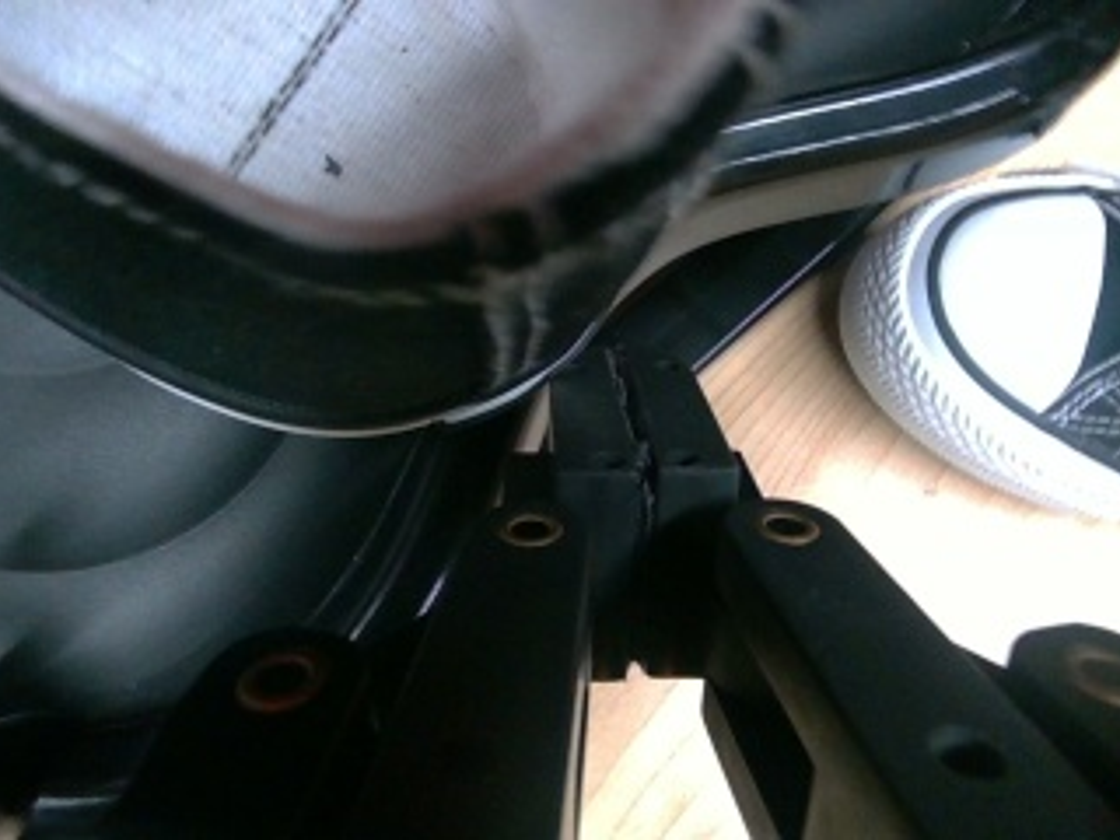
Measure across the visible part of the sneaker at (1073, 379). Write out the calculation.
Actual size ≈ 8.9 cm
Endpoints: (1052, 505), (1109, 173)
Size in the image = √((1109 − 1052)² + (505 − 173)²) = 337 px
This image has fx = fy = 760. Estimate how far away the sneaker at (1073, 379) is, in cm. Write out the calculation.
Distance = focal length × actual size / size in the image = 760 × 8.9 / 337 = 20.1 cm
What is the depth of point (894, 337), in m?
0.20
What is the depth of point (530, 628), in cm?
6.5
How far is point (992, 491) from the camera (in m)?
0.22
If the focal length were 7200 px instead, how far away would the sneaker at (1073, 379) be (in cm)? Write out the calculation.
Distance = focal length × actual size / size in the image = 7200 × 8.9 / 337 = 190.1 cm
